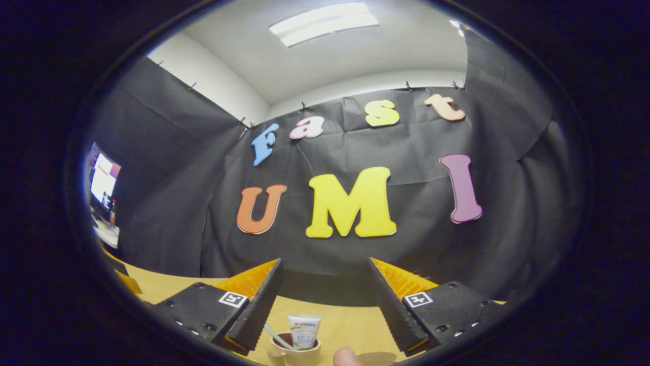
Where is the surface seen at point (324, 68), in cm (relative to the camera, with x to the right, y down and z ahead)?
(-2.8, -156.7, 137.3)

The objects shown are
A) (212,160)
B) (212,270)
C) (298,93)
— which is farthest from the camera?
(298,93)

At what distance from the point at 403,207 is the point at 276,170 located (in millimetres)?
736

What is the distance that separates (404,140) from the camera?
2.358 feet

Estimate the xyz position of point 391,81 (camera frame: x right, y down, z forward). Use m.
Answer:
(0.677, -1.284, 1.247)

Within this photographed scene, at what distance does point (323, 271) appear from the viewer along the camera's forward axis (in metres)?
0.556

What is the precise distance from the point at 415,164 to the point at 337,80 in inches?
65.59

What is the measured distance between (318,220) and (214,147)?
1.171m

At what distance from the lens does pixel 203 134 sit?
3.183ft

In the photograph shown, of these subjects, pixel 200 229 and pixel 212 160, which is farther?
pixel 212 160

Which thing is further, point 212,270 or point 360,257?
point 212,270

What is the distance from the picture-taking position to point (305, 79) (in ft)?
5.080

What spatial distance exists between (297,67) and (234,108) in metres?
0.899

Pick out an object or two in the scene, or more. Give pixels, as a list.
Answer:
- round coaster [378, 358]
- tan cup [290, 355]
- toothpaste [303, 331]
- toothbrush [276, 336]

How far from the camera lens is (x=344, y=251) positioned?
576 millimetres

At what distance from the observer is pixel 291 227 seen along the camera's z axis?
0.708 m

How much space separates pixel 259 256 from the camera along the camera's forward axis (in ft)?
2.222

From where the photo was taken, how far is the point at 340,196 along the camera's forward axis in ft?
2.305
